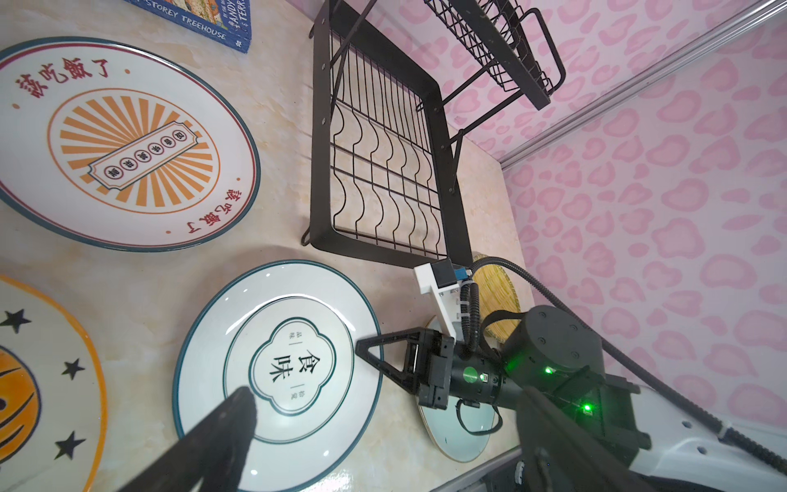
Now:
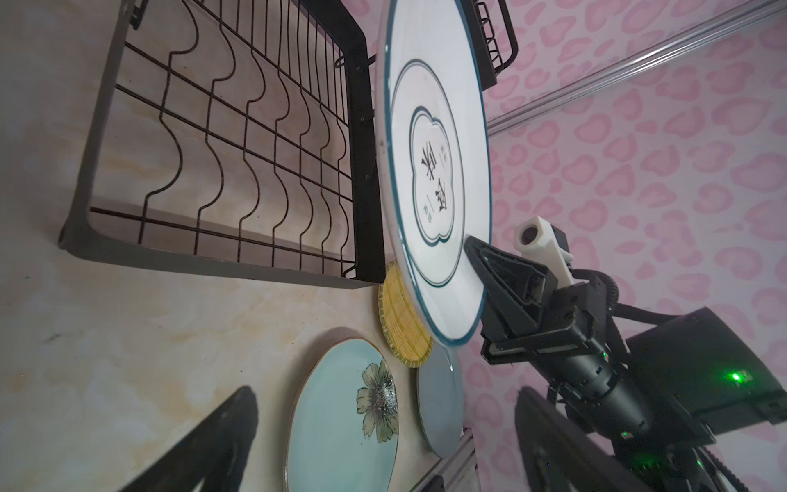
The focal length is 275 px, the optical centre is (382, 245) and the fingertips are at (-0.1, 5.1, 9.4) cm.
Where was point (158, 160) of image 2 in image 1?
[335, 196]
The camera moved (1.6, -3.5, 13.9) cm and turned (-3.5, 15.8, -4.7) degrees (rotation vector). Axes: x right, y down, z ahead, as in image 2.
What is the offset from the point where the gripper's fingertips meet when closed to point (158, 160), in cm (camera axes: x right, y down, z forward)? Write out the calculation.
In image 1: (335, 196)
Lens distortion: small
With the camera's turn undone = (335, 196) rotated by (3.5, -15.8, 4.7) degrees = (255, 166)
Parallax in x = 255 − 158 = 97 px
Pixels from centre = 255 − 382 = -127 px
Depth = (focal length × move right − pixels from centre × move ahead) ÷ parallax = (275 × 1.6 − (-127) × 13.9) ÷ 97 = (440 − (-1765.3)) ÷ 97 = 2205.3 ÷ 97 = 22.7 cm
Right of the camera ≈ -18.5 cm
Down from the camera ≈ -6.7 cm
Offset = (right, down, depth) − fingertips = (-18.5, -6.7, 22.7) − (-0.1, 5.1, 9.4) = (-18.4, -11.8, 13.3) cm
Would closing now pinch that exact spot? no
